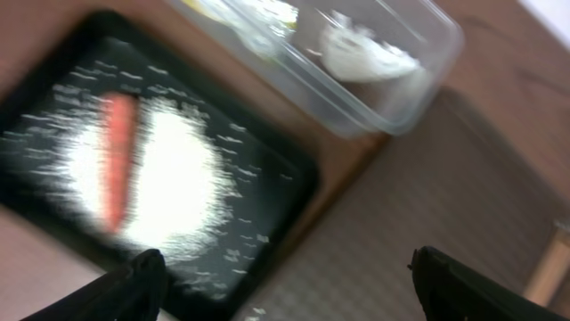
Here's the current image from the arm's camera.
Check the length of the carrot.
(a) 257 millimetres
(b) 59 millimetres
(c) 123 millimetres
(c)

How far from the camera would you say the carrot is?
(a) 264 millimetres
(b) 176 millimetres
(a)

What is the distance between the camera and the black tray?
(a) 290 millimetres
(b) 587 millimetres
(a)

